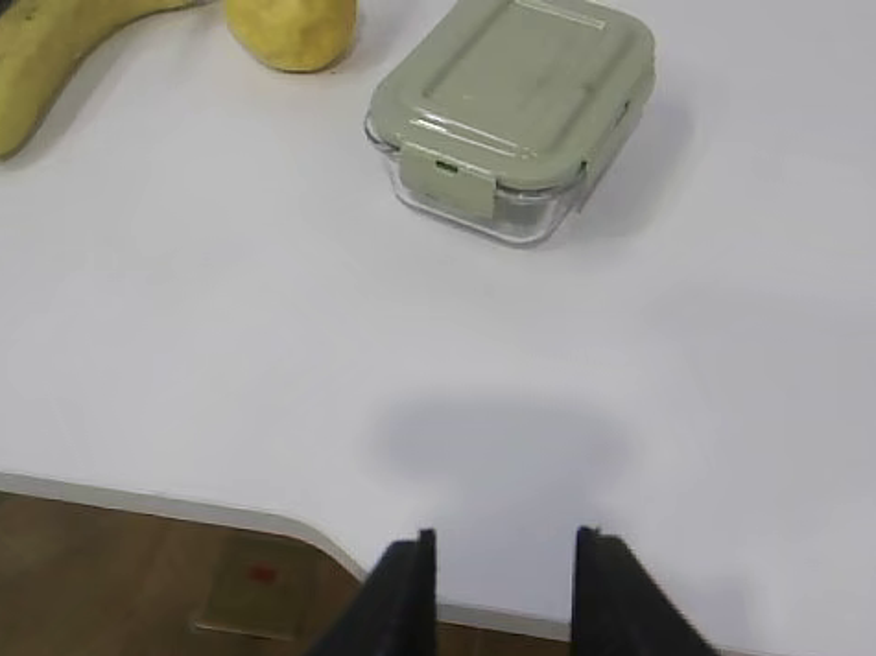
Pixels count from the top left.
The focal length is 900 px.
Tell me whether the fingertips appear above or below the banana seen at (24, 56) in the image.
The fingertips appear below the banana seen at (24, 56) in the image.
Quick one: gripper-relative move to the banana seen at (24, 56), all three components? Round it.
9 inches left, 2 inches up and 15 inches forward, gripper frame.
